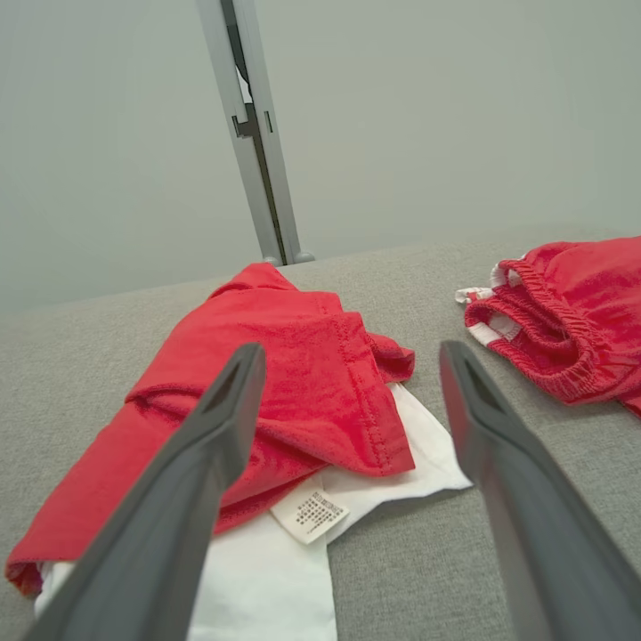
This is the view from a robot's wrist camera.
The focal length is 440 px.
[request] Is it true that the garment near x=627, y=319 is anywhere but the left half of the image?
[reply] yes
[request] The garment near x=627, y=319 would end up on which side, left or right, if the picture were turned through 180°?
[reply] left
